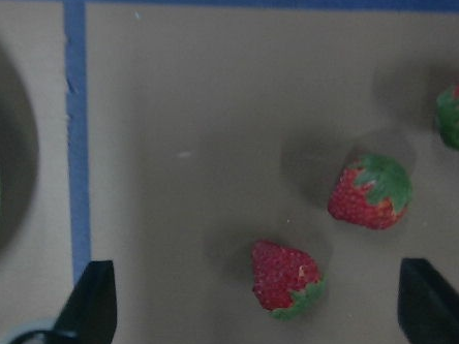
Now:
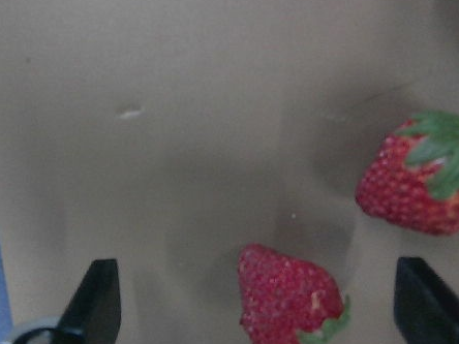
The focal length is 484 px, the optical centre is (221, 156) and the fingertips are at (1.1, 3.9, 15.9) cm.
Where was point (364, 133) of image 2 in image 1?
[332, 167]
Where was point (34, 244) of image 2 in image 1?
[113, 240]
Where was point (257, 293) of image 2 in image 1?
[264, 269]
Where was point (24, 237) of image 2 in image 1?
[107, 236]
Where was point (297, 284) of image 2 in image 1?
[289, 261]
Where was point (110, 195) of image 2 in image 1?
[166, 206]
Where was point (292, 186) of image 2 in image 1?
[285, 199]
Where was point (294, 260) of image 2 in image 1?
[287, 248]
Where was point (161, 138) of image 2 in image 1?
[201, 168]
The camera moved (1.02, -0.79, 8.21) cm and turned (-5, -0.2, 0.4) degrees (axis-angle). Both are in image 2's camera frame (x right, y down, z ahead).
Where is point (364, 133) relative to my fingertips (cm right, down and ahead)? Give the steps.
Same point in image 1: (332, 167)
Lens distortion: small
With the camera's turn undone = (332, 167) rotated by (5, 0.2, -0.4) degrees = (334, 124)
Parallax in x = 334 - 364 = -30 px
Pixels from centre = 334 - 221 = 113 px
Depth = (focal length × move right - pixels from centre × move ahead) / parallax = (484 × 1.02 - 113 × 8.21) / (-30) = (493.68 - 927.73) / (-30) = -434.05 / (-30) = 14.5 cm
Right of the camera = (x - centre x) × depth / focal length = (364 - 221) × 14.5 / 484 = 4.3 cm
Down from the camera = (y - centre y) × depth / focal length = (133 - 156) × 14.5 / 484 = -0.7 cm
From the fingertips = (right, down, depth) - fingertips = (4.3, -0.7, 14.5) - (1.1, 3.9, 15.9) = (3.2, -4.6, -1.4) cm
If I closed now, would that point be between the fingertips? no
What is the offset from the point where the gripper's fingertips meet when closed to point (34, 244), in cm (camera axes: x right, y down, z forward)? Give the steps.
Same point in image 1: (113, 240)
Lens distortion: small
With the camera's turn undone = (113, 240) rotated by (5, 0.2, -0.4) degrees = (116, 198)
Parallax in x = 116 - 34 = 82 px
Pixels from centre = 116 - 221 = -105 px
Depth = (focal length × move right - pixels from centre × move ahead) / parallax = (484 × 1.02 - (-105) × 8.21) / 82 = (493.68 - (-862.05)) / 82 = 1355.73 / 82 = 16.5 cm
Right of the camera = (x - centre x) × depth / focal length = (34 - 221) × 16.5 / 484 = -6.4 cm
Down from the camera = (y - centre y) × depth / focal length = (244 - 156) × 16.5 / 484 = 3.0 cm
From the fingertips = (right, down, depth) - fingertips = (-6.4, 3.0, 16.5) - (1.1, 3.9, 15.9) = (-7.5, -0.9, 0.6) cm
If I closed now, would that point be between the fingertips? no
